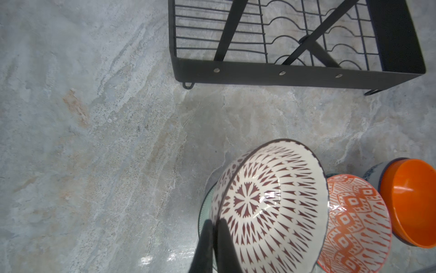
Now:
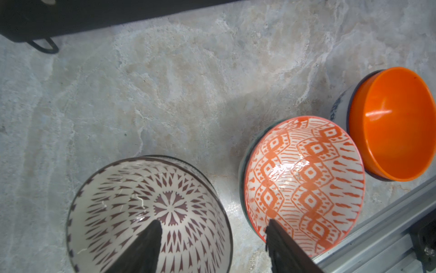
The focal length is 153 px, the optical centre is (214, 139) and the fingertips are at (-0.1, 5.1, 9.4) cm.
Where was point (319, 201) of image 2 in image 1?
[350, 244]
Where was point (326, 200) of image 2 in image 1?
[357, 244]
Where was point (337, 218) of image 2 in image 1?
[367, 259]
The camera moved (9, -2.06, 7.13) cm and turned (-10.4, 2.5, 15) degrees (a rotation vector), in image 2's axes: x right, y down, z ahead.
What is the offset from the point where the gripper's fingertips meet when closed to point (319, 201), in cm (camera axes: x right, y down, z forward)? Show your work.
Same point in image 1: (350, 244)
Lens distortion: small, but non-square pixels can throw off triangulation
Estimated depth: about 16.8 cm
Right of the camera: about 11.5 cm
Down from the camera: about 6.4 cm
From the fingertips = (right, down, depth) - fingertips = (11.5, 6.4, 16.8) - (-0.1, 5.1, 9.4) = (11.6, 1.3, 7.4) cm
If I closed now, would that point be between the fingertips? no
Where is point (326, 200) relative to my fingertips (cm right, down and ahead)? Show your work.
Same point in image 1: (357, 244)
Lens distortion: small, but non-square pixels can throw off triangulation
Estimated depth: about 16.4 cm
Right of the camera: about 12.1 cm
Down from the camera: about 6.0 cm
From the fingertips = (right, down, depth) - fingertips = (12.1, 6.0, 16.4) - (-0.1, 5.1, 9.4) = (12.2, 0.9, 7.0) cm
If I closed now, would that point be between the fingertips? no
